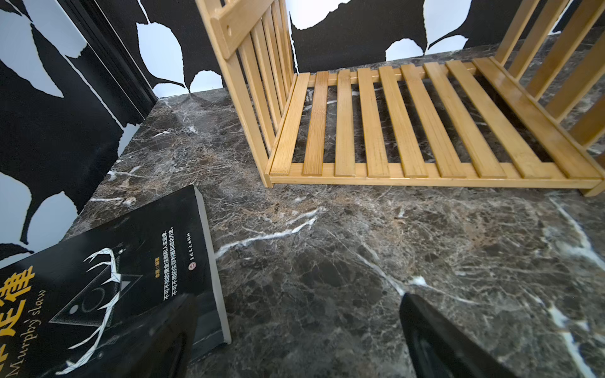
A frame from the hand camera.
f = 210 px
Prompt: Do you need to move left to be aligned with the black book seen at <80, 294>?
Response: Yes

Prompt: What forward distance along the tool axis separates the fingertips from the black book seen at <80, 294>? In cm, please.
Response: 5.3

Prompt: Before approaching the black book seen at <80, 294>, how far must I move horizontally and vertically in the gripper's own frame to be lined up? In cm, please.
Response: left by 17.7, down by 6.6

